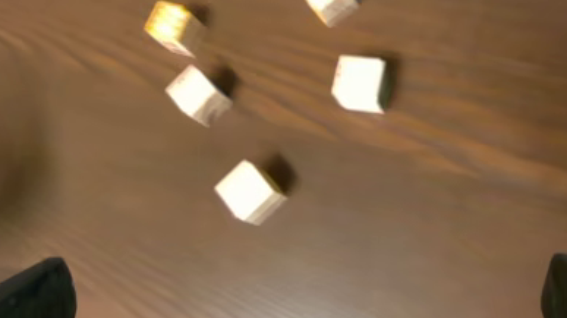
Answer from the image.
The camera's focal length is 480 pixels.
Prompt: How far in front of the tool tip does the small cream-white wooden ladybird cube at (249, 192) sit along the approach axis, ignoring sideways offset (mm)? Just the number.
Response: 210

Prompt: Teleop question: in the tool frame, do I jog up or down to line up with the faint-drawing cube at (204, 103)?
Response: down

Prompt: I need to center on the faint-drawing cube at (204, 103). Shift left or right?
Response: left

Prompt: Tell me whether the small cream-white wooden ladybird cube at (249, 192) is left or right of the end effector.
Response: left

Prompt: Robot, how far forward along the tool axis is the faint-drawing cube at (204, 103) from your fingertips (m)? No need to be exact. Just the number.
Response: 0.27

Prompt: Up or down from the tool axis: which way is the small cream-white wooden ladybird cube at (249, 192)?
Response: down

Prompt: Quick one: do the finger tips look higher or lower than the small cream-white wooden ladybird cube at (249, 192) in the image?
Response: lower

